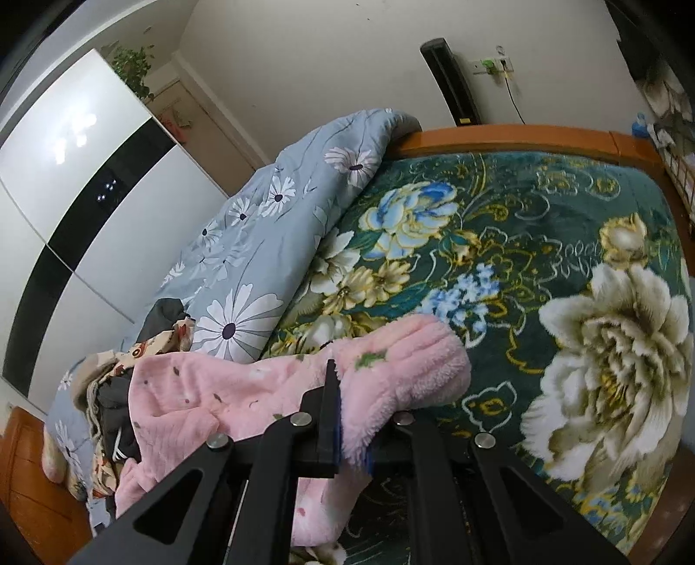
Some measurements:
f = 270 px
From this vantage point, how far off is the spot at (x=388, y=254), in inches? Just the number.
16.7
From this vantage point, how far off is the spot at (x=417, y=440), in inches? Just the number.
2.8
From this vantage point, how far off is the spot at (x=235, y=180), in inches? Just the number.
116.1
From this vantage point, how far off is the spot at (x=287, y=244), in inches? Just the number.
19.2
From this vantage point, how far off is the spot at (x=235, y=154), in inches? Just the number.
112.5
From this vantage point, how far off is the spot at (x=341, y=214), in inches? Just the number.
21.8
